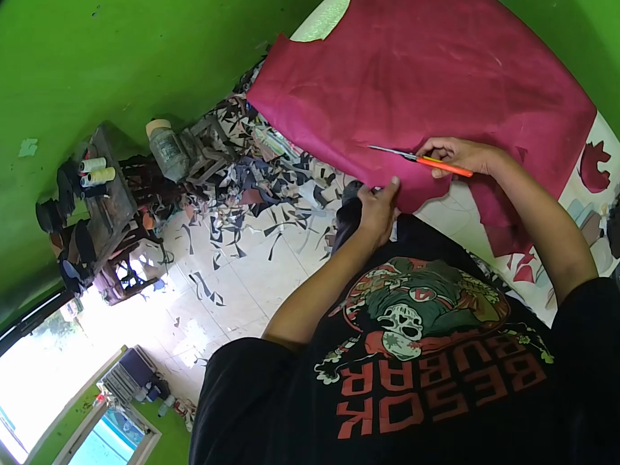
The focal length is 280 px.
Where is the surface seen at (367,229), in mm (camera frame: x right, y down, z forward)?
(103, -5, 489)

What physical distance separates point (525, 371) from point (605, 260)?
0.747m

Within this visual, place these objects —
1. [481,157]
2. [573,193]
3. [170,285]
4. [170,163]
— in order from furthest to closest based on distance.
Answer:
[170,285] > [170,163] > [573,193] > [481,157]

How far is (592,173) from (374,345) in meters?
0.772

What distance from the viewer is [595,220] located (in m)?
0.470

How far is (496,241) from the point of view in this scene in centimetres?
56.4

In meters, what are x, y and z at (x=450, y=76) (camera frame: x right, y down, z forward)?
(0.296, -0.353, 0.489)

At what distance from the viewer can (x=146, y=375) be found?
202.7 centimetres

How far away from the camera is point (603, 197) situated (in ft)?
1.452

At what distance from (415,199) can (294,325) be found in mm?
347

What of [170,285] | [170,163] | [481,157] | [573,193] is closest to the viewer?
[481,157]

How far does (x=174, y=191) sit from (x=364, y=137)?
117.2 centimetres

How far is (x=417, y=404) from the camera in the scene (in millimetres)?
179

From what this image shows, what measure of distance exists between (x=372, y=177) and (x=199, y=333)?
1.822 metres

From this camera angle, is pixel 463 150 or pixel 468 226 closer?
pixel 463 150

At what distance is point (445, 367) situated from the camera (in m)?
0.205

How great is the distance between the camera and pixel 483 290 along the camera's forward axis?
311 millimetres

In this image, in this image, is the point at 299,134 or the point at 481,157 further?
the point at 299,134

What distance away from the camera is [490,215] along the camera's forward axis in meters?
0.552

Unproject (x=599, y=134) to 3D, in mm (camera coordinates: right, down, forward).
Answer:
(781, -290, 410)

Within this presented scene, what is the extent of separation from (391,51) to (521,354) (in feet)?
2.054

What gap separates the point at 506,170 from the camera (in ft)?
1.184
